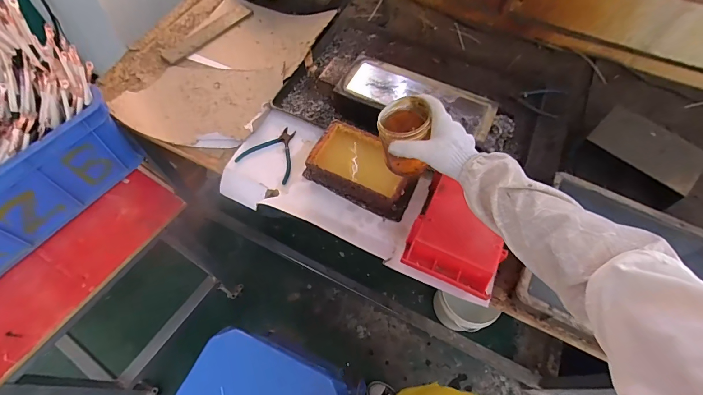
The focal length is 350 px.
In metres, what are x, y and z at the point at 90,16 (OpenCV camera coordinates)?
(-1.041, -0.725, 1.384)

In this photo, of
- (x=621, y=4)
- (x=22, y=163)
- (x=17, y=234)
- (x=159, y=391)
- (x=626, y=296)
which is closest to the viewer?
(x=626, y=296)

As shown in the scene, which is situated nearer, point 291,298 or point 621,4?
point 621,4

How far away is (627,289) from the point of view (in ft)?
0.998

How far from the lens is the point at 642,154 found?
734 millimetres

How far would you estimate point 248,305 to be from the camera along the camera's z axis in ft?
4.559

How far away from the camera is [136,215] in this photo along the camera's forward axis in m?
0.803

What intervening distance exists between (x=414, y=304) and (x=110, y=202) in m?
1.124

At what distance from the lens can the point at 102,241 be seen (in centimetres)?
76.8

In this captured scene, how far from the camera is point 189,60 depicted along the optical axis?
0.976 metres

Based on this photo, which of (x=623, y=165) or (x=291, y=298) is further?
(x=291, y=298)

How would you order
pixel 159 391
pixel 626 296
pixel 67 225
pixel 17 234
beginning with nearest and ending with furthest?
pixel 626 296 < pixel 17 234 < pixel 67 225 < pixel 159 391

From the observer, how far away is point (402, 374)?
4.237 feet

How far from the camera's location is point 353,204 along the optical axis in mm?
728

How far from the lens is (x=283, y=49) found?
0.995 m

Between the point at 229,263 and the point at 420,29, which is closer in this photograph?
the point at 420,29

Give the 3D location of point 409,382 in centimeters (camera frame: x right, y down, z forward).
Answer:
(21.6, 68.4, 128.2)

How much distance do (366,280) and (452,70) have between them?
91.0 centimetres

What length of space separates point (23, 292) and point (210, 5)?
36.41 inches

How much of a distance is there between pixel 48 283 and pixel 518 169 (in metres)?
0.893

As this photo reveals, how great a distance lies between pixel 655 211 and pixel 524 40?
2.091ft

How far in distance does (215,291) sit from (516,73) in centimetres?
127.8

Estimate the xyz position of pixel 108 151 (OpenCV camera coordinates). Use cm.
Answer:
(-54.2, -10.2, 77.1)
